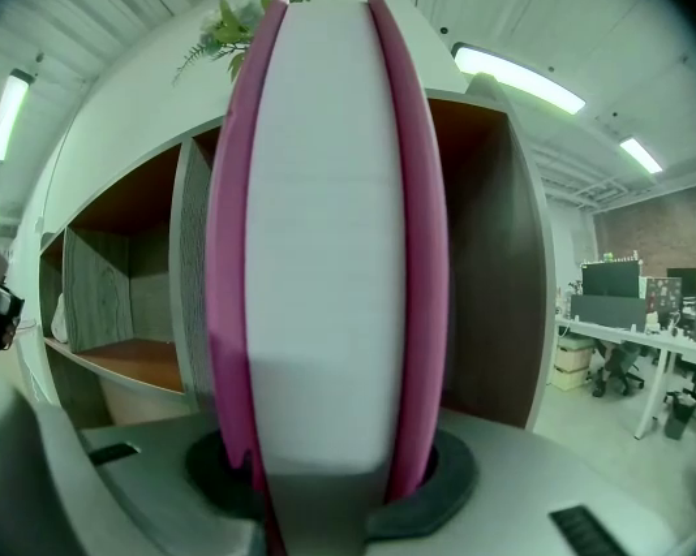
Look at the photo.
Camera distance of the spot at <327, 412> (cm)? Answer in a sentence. Measured from the camera, the spot at <327, 412> is 5.5 cm away.
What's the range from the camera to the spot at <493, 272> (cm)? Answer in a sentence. Looking through the camera, the spot at <493, 272> is about 16.1 cm away.
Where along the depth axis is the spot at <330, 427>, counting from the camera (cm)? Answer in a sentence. The depth of the spot at <330, 427> is 5.5 cm.
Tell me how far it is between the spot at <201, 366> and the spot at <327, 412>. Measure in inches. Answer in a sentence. The spot at <201, 366> and the spot at <327, 412> sit about 4.9 in from each other.
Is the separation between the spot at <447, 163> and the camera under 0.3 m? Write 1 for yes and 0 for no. 1
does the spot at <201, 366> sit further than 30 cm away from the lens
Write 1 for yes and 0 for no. 0
